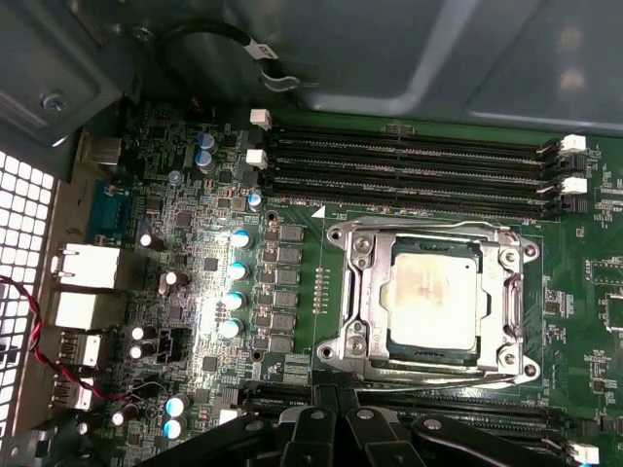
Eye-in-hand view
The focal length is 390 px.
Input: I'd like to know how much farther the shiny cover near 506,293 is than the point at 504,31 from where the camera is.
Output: 44 millimetres
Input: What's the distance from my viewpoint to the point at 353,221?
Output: 188 millimetres
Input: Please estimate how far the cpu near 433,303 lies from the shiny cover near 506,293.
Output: 35 millimetres
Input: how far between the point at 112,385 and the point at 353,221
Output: 137 millimetres
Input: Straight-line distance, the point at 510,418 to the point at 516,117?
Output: 142 millimetres
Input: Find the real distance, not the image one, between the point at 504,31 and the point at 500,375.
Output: 142 millimetres
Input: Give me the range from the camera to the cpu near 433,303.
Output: 174 millimetres
